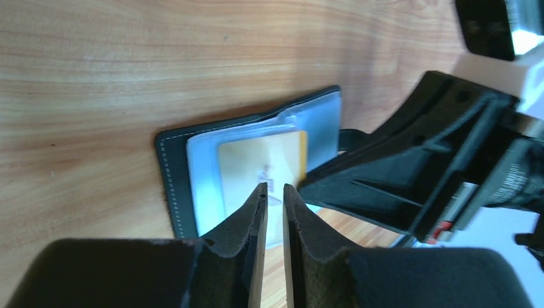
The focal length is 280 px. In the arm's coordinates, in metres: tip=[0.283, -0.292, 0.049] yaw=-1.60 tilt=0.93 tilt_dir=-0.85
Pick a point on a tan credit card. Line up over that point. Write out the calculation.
Tan credit card: at (261, 172)
Going straight down, the gripper lands at: (243, 176)
Error right in the picture ≈ 0.011 m
Error up in the picture ≈ 0.001 m
Picture right, in the arm's axes = (cos(yaw), sin(yaw)) = (cos(-1.60), sin(-1.60)) = (-0.029, -1.000)
Picture up, in the arm's axes = (-sin(yaw), cos(yaw)) = (1.000, -0.029)
Move = error right × picture right + error up × picture up = 0.011 × (-0.029, -1.000) + 0.001 × (1.000, -0.029) = (0.001, -0.011) m
Target = tip + move = (0.283, -0.292) + (0.001, -0.011) = (0.284, -0.303) m
Distance to move = √(0.001² + (-0.011)²) = 0.011 m
Lined up before the move (within 0.02 m)? 0.011 < 0.02, so yes
